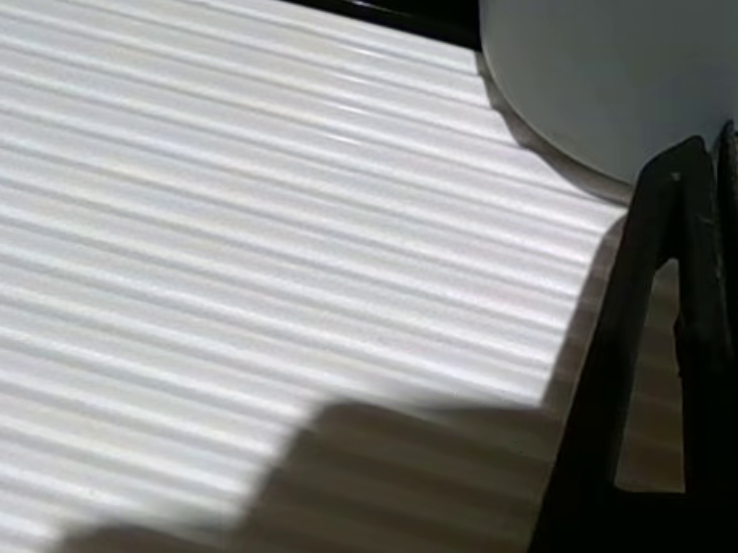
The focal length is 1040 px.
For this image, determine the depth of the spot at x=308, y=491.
About 12.2 centimetres.
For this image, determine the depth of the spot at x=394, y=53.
About 15.1 centimetres.
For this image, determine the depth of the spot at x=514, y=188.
About 13.8 centimetres.
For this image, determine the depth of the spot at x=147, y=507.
About 12.3 centimetres.
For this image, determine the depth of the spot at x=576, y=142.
About 13.2 centimetres.
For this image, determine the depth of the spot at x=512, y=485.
About 12.0 centimetres.
